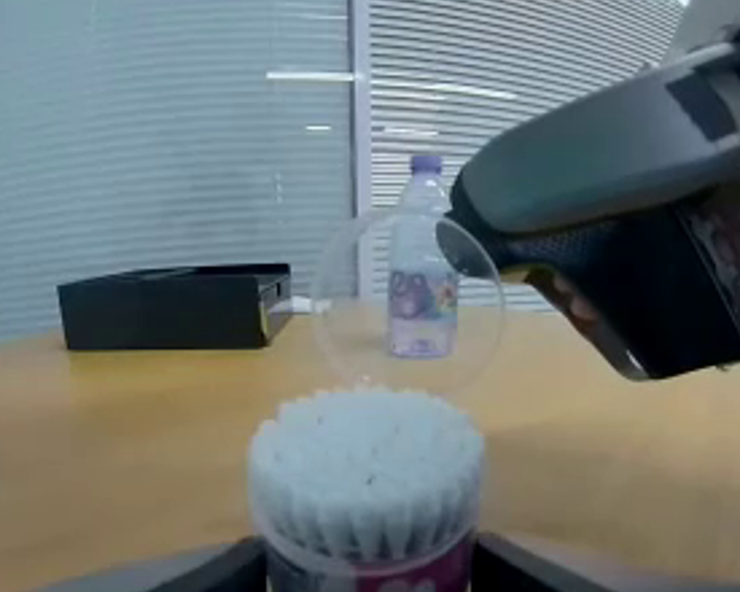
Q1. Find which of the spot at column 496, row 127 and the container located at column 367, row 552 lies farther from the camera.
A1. The spot at column 496, row 127.

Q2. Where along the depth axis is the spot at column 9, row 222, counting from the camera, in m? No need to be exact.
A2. Roughly 0.66 metres from the viewpoint.

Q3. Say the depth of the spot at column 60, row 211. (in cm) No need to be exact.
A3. Its depth is about 69 centimetres.

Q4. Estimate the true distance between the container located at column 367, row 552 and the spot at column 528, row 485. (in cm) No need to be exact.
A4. About 15 centimetres apart.

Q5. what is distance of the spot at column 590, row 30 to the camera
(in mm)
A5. 908 millimetres or so.

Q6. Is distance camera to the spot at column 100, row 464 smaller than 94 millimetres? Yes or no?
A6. No.

